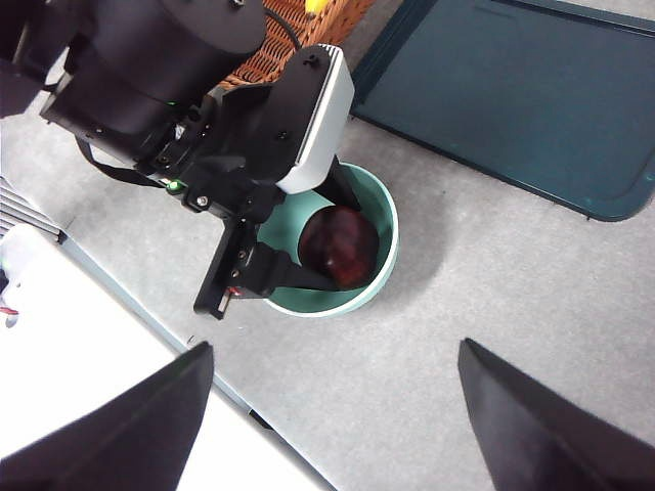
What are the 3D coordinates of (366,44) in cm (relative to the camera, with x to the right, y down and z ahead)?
(3.1, -19.6, 45.5)

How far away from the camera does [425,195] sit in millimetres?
375

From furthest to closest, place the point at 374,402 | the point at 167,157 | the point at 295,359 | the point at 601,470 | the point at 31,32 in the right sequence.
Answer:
1. the point at 295,359
2. the point at 374,402
3. the point at 167,157
4. the point at 31,32
5. the point at 601,470

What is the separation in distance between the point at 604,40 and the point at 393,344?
0.952 ft

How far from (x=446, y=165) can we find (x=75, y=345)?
1.265 ft

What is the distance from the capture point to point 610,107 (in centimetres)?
34.3

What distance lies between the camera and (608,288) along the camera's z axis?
30.4 cm

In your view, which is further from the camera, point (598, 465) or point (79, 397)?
point (79, 397)

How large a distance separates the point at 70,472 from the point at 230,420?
0.319 metres

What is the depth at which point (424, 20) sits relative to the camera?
1.433 ft

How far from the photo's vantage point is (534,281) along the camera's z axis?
32.2cm

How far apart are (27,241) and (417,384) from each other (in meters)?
0.468

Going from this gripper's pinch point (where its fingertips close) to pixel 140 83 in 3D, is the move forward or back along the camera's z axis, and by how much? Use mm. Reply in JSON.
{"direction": "forward", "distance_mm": 65}

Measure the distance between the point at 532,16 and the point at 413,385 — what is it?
322mm

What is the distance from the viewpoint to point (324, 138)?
22.1 centimetres

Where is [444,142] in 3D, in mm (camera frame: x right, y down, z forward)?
(90, -84, 382)

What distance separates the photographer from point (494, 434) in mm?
100

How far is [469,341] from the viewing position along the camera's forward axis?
121 millimetres

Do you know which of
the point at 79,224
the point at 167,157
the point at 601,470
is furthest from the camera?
the point at 79,224

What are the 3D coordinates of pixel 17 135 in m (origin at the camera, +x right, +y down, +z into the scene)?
(-0.421, -0.144, 0.613)

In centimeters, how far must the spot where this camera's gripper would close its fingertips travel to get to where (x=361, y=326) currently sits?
23.5

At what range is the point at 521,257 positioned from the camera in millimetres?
331

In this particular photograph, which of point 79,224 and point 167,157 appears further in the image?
point 79,224

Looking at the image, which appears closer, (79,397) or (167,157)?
(167,157)

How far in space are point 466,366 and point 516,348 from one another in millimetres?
218

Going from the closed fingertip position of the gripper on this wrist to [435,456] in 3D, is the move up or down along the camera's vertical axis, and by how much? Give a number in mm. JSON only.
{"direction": "down", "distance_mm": 111}

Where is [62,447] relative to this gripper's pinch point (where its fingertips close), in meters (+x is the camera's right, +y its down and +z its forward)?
(-0.045, 0.003, -0.049)
